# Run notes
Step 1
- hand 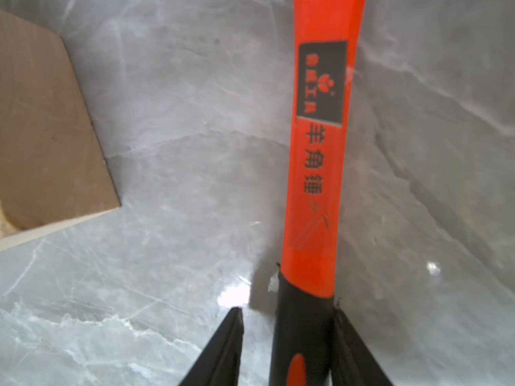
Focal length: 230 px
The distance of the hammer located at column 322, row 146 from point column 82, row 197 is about ten centimetres.
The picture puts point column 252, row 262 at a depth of ten centimetres.
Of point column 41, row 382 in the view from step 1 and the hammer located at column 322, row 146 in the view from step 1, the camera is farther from point column 41, row 382 in the view from step 1.
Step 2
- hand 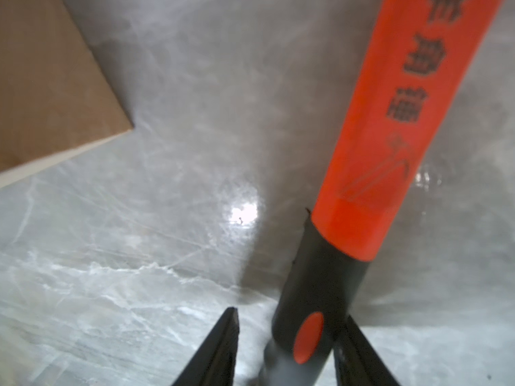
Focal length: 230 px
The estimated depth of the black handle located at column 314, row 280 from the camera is seven centimetres.
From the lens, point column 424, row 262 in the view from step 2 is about seven centimetres away.
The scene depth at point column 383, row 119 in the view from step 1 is eight centimetres.
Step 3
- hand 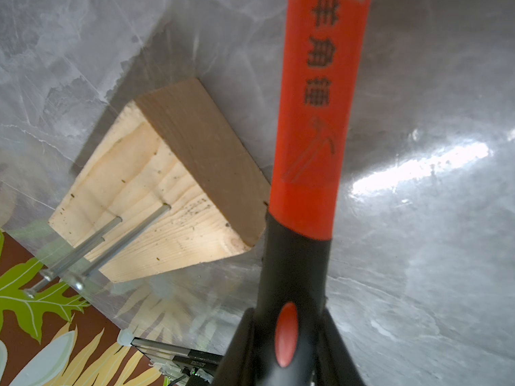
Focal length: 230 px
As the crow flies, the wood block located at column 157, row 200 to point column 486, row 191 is fifteen centimetres.
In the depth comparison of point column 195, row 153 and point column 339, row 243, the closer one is point column 195, row 153.
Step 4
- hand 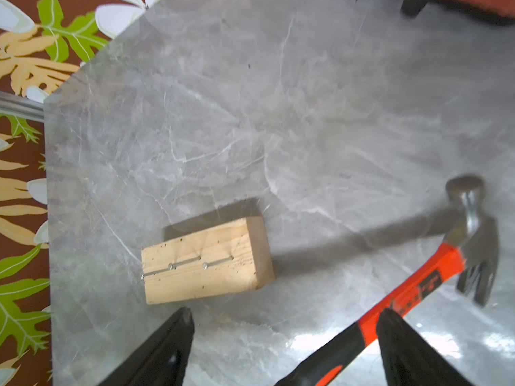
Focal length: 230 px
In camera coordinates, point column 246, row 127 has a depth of thirty-three centimetres.
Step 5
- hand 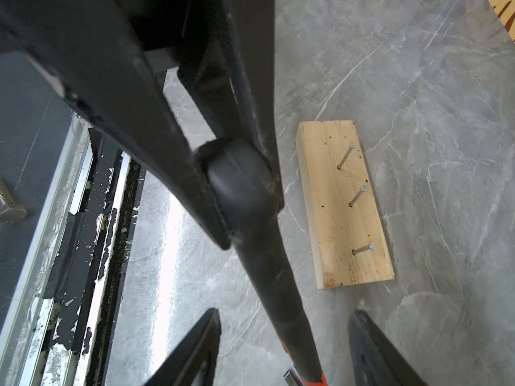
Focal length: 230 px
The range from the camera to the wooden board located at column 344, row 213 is twenty-six centimetres.
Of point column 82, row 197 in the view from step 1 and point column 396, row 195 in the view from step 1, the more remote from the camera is point column 82, row 197 in the view from step 1.
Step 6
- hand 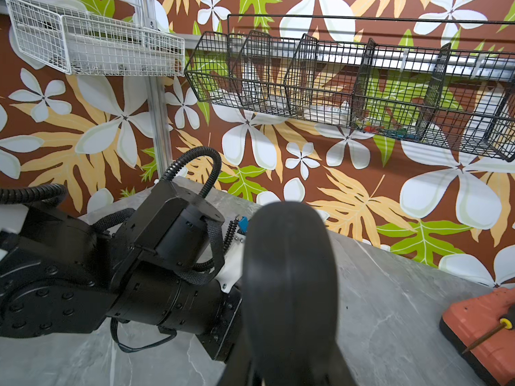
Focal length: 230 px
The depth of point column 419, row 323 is thirty-seven centimetres.
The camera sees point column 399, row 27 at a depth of thirty-nine centimetres.
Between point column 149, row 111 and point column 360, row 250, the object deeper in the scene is point column 149, row 111.
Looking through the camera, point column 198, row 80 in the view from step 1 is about ten centimetres away.
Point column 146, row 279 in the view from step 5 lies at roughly twenty-eight centimetres from the camera.
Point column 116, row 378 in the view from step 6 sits thirty-two centimetres from the camera.
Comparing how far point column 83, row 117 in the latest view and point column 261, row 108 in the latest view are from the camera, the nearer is point column 261, row 108 in the latest view.
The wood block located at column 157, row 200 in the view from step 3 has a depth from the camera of twelve centimetres.
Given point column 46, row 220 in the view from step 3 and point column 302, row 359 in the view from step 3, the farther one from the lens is point column 46, row 220 in the view from step 3.
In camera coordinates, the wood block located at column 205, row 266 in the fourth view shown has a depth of thirty centimetres.
